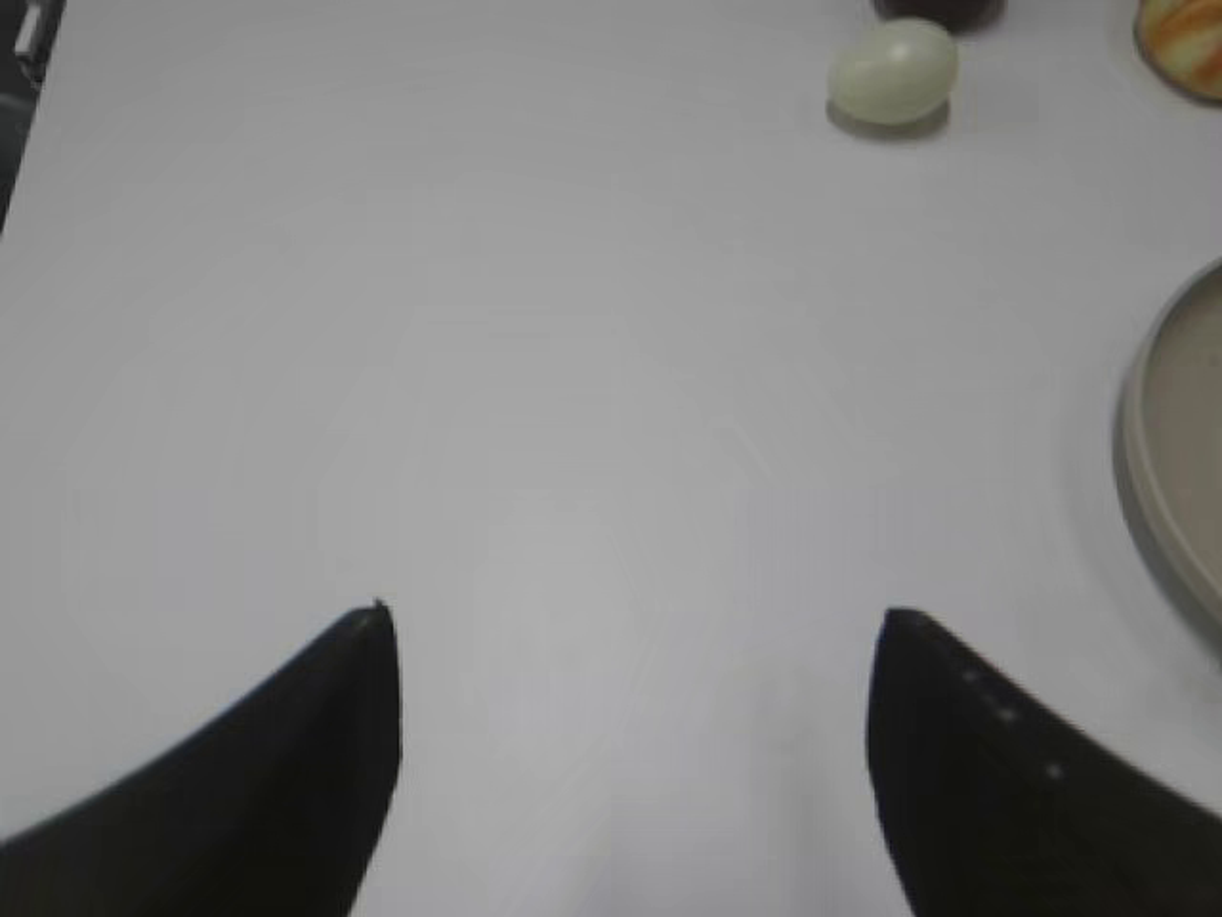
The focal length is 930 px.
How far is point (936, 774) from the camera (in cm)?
9.8
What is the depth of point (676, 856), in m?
0.32
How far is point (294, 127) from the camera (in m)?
0.46
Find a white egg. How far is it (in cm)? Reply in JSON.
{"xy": [888, 81], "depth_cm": 42.1}
